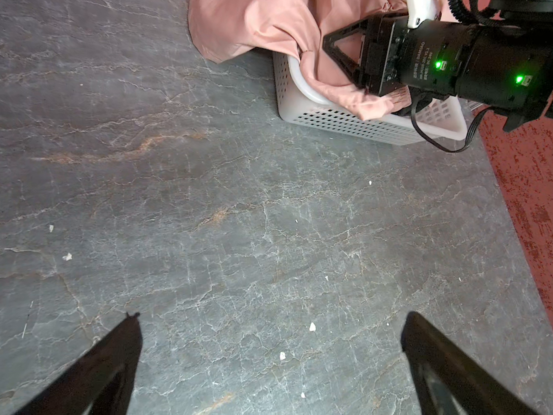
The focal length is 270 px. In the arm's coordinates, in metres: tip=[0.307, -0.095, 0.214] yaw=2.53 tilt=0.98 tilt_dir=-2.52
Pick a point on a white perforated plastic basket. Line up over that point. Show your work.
White perforated plastic basket: at (305, 108)
Going straight down, the gripper lands at: (177, 318)
Offset right in the image ≈ 0.123 m
Offset up in the image ≈ 0.235 m
Image right, in the arm's axes = (cos(yaw), sin(yaw)) = (cos(2.53), sin(2.53)) = (-0.819, 0.574)
Image up, in the arm's axes = (-sin(yaw), cos(yaw)) = (-0.574, -0.819)
Move = offset right × image right + offset up × image up = 0.123 × (-0.819, 0.574) + 0.235 × (-0.574, -0.819) = (-0.236, -0.122) m
Target = tip + move = (0.307, -0.095) + (-0.236, -0.122) = (0.071, -0.217) m
Distance to move = √((-0.236)² + (-0.122)²) = 0.266 m
Lined up to begin with (within 0.02 m)? 0.266 ≥ 0.02, so no
